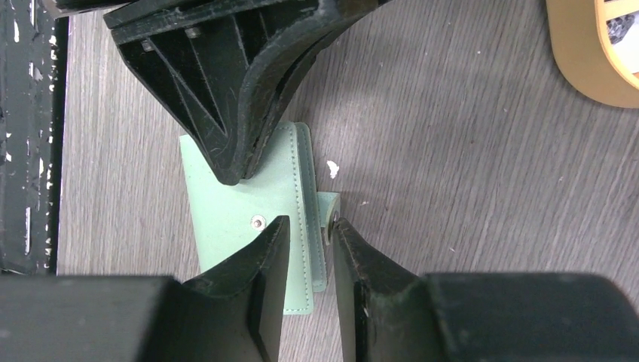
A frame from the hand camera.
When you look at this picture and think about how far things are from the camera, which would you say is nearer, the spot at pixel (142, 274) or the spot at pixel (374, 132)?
the spot at pixel (374, 132)
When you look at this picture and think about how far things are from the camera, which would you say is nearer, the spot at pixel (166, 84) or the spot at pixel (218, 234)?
the spot at pixel (166, 84)
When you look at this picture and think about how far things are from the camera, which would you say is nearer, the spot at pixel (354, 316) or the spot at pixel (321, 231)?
the spot at pixel (354, 316)
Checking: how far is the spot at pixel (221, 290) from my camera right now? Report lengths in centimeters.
about 6.9 cm
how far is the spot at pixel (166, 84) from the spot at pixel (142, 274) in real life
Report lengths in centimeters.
about 15.4 cm
